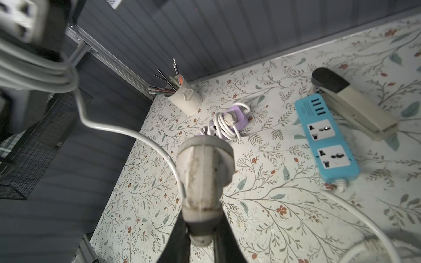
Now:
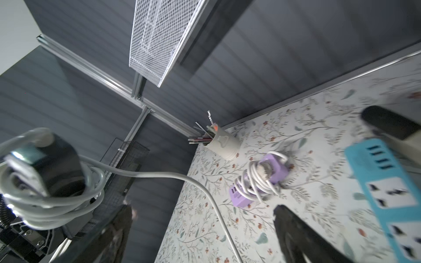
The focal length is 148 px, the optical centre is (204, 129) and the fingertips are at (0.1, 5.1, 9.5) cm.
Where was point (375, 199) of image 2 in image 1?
[311, 135]
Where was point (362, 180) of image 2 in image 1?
[305, 123]
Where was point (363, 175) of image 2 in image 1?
[305, 120]
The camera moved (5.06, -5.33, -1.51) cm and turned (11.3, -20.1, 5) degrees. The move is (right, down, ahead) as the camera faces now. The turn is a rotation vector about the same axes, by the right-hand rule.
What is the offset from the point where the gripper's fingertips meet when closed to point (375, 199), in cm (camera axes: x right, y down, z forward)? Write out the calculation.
Match in image 1: (311, 135)
Lens distortion: small
Without the rotation = (311, 135) rotated by (-11.3, 20.1, -5) degrees = (431, 158)
Disparity in x = 431 - 375 = 56 px
Pixels from centre = 431 - 204 = 227 px
Depth = (focal length · move right - pixels from centre · move ahead) / disparity = (148 · 5.06 - 227 · (-1.51)) / 56 = (748.88 - (-342.77)) / 56 = 1091.65 / 56 = 19.5 cm
Right of the camera ≈ 22.6 cm
Down from the camera ≈ 8.7 cm
From the fingertips = (right, down, depth) - fingertips = (22.6, 8.7, 19.5) - (0.1, 5.1, 9.5) = (22.5, 3.6, 10.0) cm
Between the fingers? no
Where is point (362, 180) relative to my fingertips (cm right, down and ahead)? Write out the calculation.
Match in image 1: (305, 123)
Lens distortion: small
Without the rotation = (305, 123) rotated by (-11.3, 20.1, -5) degrees = (412, 141)
Disparity in x = 412 - 362 = 50 px
Pixels from centre = 412 - 204 = 208 px
Depth = (focal length · move right - pixels from centre · move ahead) / disparity = (148 · 5.06 - 208 · (-1.51)) / 50 = (748.88 - (-314.08)) / 50 = 1062.96 / 50 = 21.3 cm
Right of the camera ≈ 22.9 cm
Down from the camera ≈ 6.9 cm
From the fingertips = (right, down, depth) - fingertips = (22.9, 6.9, 21.3) - (0.1, 5.1, 9.5) = (22.8, 1.8, 11.8) cm
Between the fingers? no
